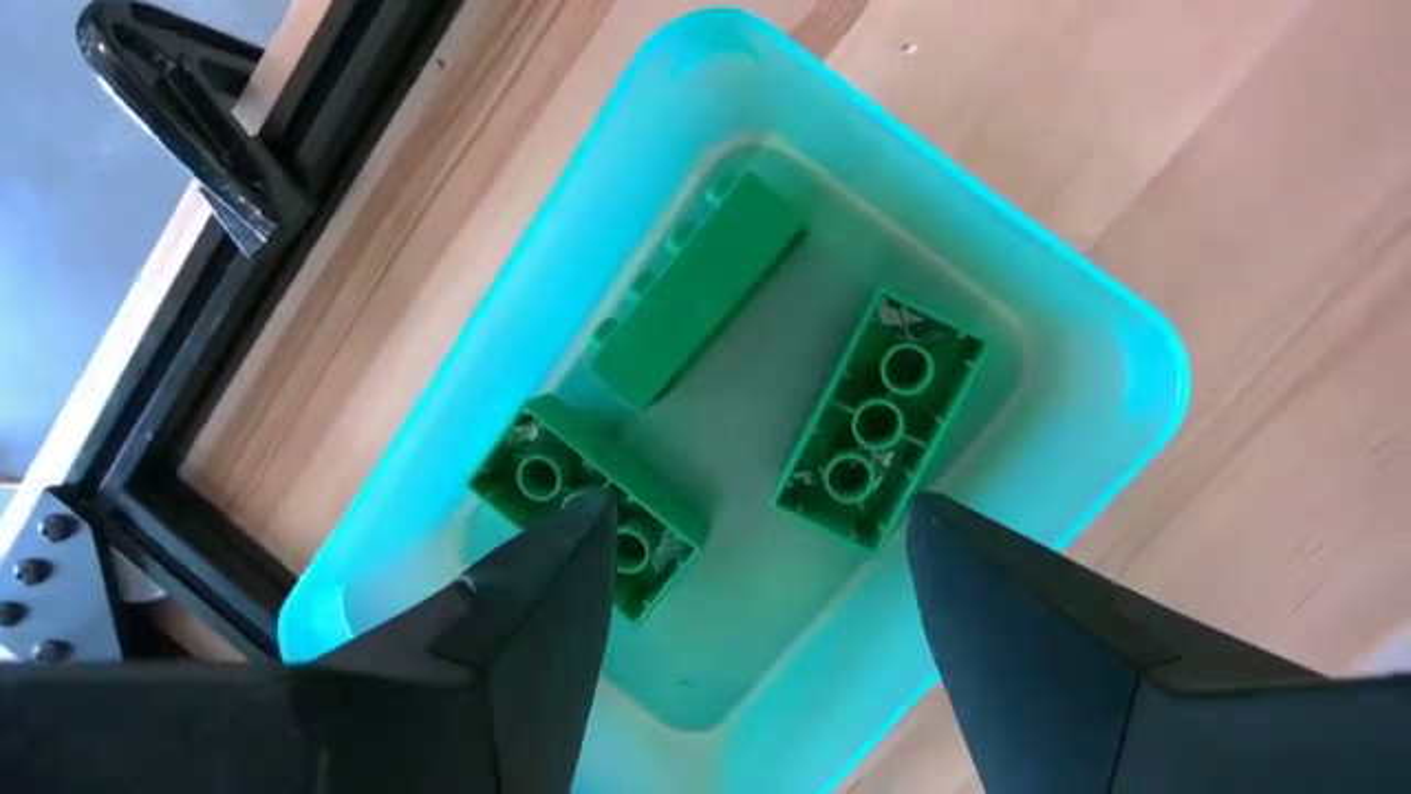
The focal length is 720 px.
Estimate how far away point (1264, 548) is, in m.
0.20
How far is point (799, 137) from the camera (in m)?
0.20
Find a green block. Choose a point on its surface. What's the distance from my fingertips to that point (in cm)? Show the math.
Where the fingertips would meet: at (776, 528), depth ≈ 11.0 cm
Green block: at (905, 376), depth ≈ 19.0 cm
Forward = object depth − fingertip depth = 19.0 − 11.0 = 8.0 cm
Right of the fingertips ≈ 4.2 cm
Down from the fingertips ≈ -2.6 cm
Straight-line distance = √(forward² + right² + down²) = √(8.0² + 4.2² + (-2.6)²) = 9.4 cm
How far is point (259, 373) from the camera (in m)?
0.24
